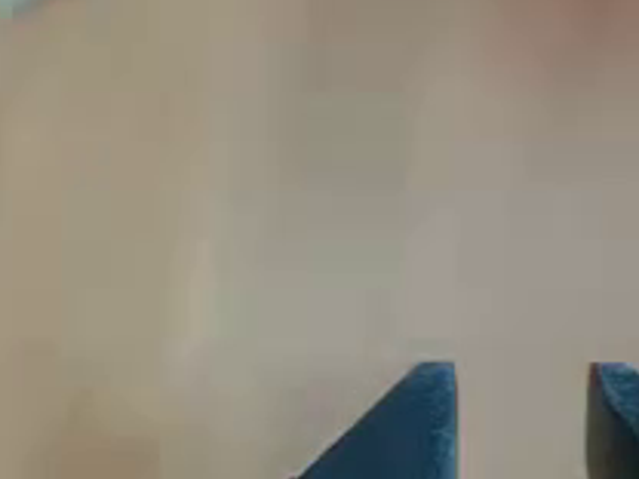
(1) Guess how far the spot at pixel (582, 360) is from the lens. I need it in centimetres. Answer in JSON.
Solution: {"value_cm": 15.0}
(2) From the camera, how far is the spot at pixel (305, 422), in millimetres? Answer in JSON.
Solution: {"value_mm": 151}
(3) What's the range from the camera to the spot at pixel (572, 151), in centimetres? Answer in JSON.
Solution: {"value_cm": 15.5}
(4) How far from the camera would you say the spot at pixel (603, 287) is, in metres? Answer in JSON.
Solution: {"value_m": 0.151}
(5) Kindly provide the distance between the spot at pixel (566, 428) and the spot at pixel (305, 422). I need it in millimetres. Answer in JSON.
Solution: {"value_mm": 39}
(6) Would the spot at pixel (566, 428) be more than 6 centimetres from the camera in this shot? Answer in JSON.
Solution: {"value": true}
